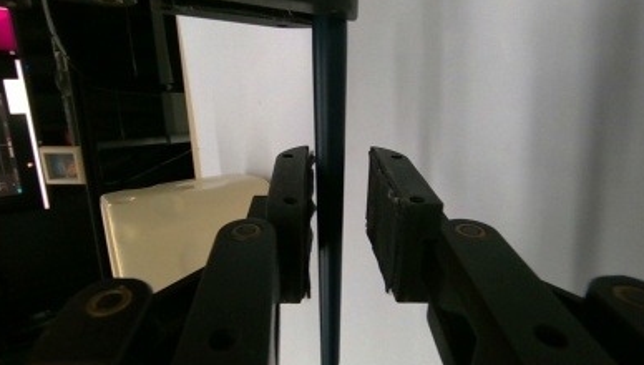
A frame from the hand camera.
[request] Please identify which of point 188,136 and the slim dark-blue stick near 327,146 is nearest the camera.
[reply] The slim dark-blue stick near 327,146
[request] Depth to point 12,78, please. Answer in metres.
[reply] Around 1.144 m
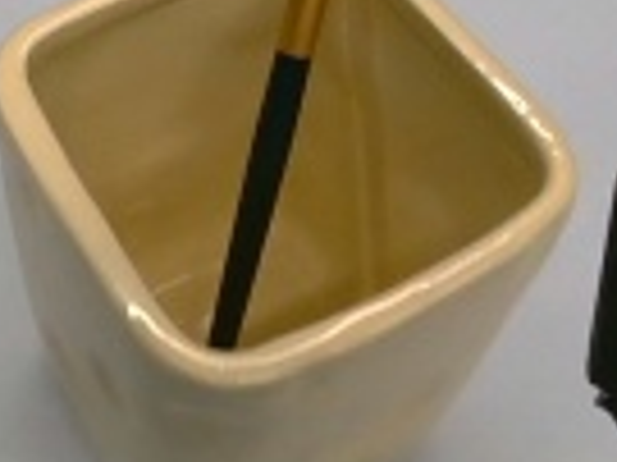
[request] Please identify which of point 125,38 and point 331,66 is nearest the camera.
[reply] Point 125,38
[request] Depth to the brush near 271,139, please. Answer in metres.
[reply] Around 0.198 m
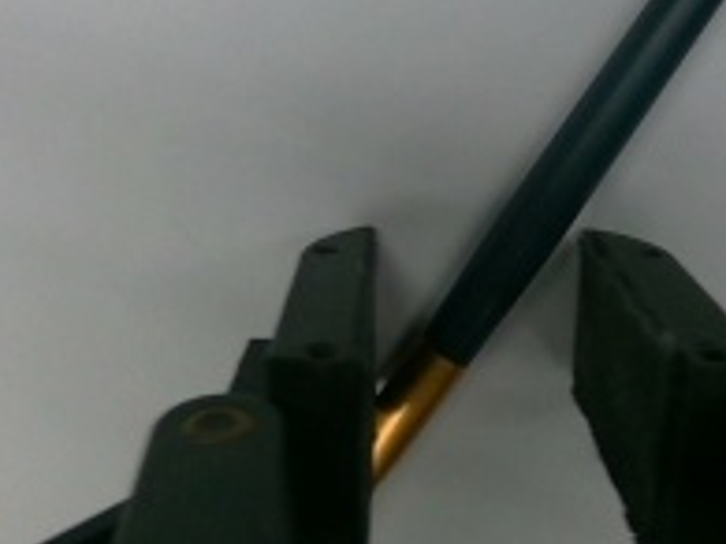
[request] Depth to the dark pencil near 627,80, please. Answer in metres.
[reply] Around 0.092 m
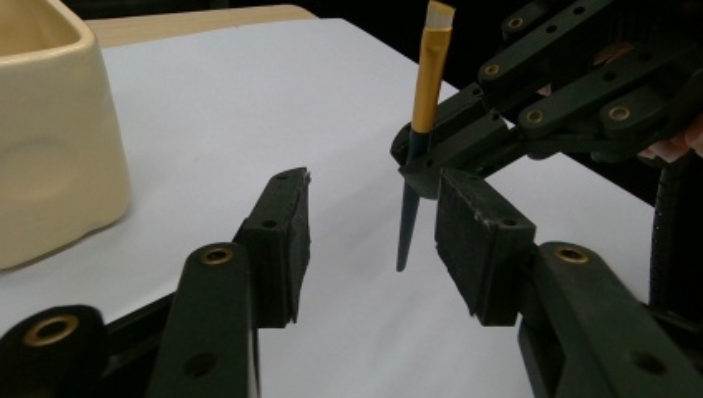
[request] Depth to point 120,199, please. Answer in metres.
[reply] Around 0.201 m
